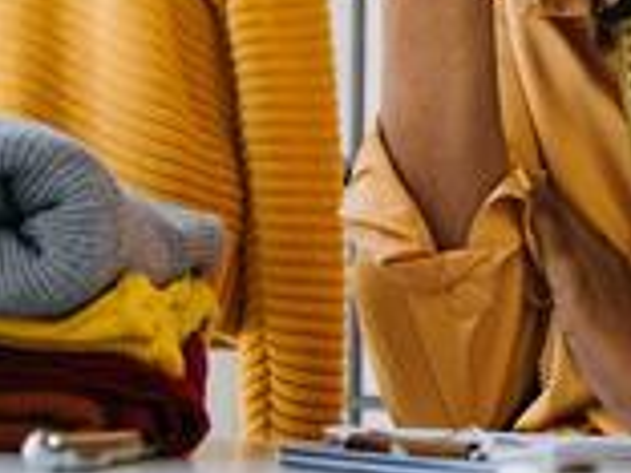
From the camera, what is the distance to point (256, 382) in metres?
1.26

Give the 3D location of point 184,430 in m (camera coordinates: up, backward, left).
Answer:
(-0.10, -0.72, 0.06)

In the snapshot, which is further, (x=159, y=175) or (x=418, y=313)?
(x=159, y=175)

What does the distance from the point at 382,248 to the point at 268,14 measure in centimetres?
37

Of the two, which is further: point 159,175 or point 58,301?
point 159,175

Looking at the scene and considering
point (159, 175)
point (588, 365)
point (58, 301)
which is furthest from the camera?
point (159, 175)

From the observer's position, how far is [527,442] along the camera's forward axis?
1.48 ft

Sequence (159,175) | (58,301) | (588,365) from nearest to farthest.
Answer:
(58,301), (588,365), (159,175)

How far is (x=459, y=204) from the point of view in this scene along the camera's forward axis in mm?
920

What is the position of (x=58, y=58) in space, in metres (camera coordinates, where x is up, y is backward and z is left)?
(0.16, -1.29, 0.23)

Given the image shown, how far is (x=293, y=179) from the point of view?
1.24m

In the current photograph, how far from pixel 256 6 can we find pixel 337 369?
0.34 meters

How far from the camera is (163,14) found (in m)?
1.26

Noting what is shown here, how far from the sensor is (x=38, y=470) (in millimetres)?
512

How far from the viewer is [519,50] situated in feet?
3.25

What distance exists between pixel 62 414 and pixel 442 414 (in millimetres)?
334

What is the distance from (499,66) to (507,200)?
12 cm

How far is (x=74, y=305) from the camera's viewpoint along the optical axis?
683 mm

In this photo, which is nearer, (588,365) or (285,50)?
(588,365)

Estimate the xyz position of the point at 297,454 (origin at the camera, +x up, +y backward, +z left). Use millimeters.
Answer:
(-88, -551, 6)

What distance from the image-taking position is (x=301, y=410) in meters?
1.20

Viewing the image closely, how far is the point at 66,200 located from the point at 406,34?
0.33 m

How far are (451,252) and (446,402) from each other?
110 mm
